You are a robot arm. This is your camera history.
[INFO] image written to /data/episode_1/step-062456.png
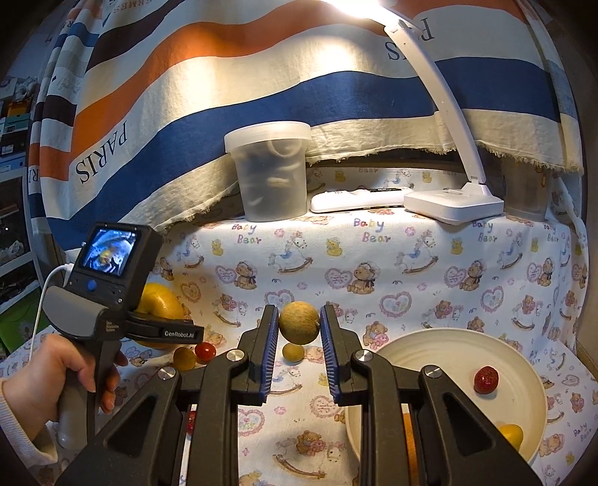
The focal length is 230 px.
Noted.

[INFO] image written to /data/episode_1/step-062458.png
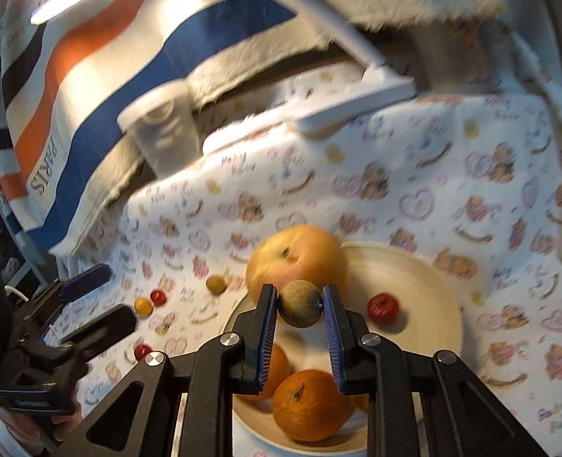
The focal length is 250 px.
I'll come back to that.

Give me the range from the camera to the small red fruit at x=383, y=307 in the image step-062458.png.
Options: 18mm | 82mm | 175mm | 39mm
175mm
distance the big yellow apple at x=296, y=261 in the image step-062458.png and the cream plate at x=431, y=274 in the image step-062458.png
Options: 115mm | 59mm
115mm
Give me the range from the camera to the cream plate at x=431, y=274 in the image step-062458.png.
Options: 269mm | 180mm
180mm
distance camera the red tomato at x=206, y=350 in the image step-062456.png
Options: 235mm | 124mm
235mm
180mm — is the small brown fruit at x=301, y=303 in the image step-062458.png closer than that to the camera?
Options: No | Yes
Yes
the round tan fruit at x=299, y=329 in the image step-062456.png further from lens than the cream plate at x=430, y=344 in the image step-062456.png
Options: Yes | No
No
